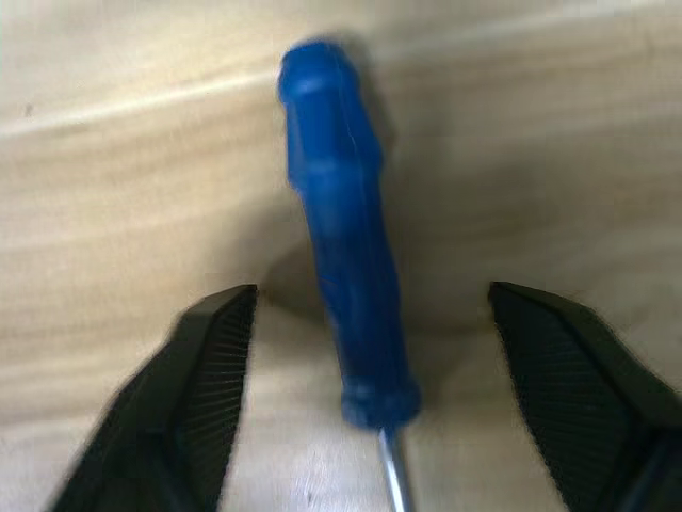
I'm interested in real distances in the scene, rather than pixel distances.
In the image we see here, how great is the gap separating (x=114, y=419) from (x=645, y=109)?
0.411 ft

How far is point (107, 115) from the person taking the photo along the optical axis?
0.109 m

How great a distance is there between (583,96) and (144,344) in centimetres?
12.5

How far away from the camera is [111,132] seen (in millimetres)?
109

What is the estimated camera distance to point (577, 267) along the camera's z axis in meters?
0.098

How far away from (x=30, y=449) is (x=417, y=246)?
0.117 metres

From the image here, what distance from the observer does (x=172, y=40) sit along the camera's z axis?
10.7cm

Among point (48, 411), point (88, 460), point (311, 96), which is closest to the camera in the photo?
point (88, 460)

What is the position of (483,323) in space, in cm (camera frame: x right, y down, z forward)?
(3.4, 1.6, 10.0)

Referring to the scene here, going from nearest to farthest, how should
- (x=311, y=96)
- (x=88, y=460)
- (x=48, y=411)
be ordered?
(x=88, y=460)
(x=311, y=96)
(x=48, y=411)

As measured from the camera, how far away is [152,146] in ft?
0.354

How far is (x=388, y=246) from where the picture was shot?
3.74 inches

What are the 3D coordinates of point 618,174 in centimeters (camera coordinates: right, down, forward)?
(6.5, -2.0, 9.8)

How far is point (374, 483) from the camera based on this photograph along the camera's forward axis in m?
0.104

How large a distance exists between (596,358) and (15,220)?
138 millimetres

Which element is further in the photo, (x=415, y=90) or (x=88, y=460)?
(x=415, y=90)

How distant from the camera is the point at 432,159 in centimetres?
10.0

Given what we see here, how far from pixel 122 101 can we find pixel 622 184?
12.6 centimetres

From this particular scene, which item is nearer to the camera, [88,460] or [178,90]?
[88,460]

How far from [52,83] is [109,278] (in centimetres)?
5.4

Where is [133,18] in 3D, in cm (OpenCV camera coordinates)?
(-5.4, -6.2, 10.8)

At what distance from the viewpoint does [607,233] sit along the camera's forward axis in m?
0.098
